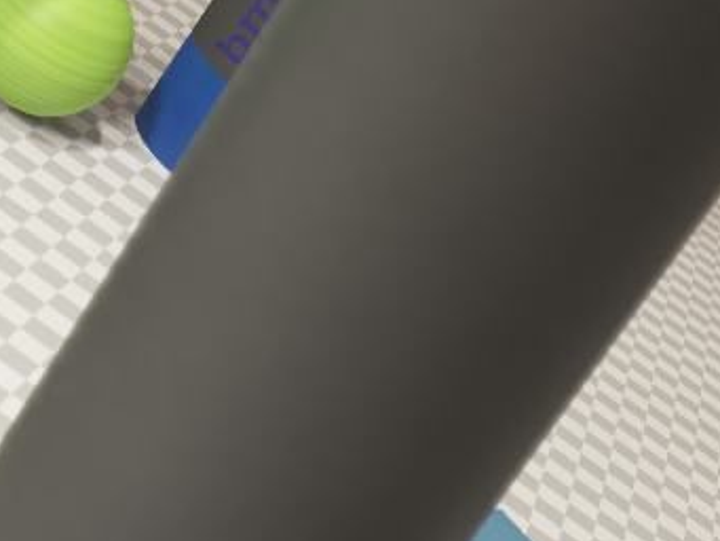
(1) Find the depth of the ball seen at (51, 32).
Solution: 72.1 cm
(2) Is the distance from the camera to the spot at (106, 70) greater than the distance to the spot at (666, 17)?
Solution: yes
(3) Is it the spot at (140, 233) or the spot at (615, 364) that's closer to the camera?
Solution: the spot at (140, 233)
(4) what is distance of the spot at (467, 20) to the camera
Solution: 20.4 cm
(5) distance camera the spot at (607, 193)
Solution: 20.9 cm
(6) Distance of the ball seen at (51, 32) relative to the spot at (140, 233)?
Solution: 49.9 cm
(7) Estimate depth: the spot at (273, 125).
Solution: 21.6 cm
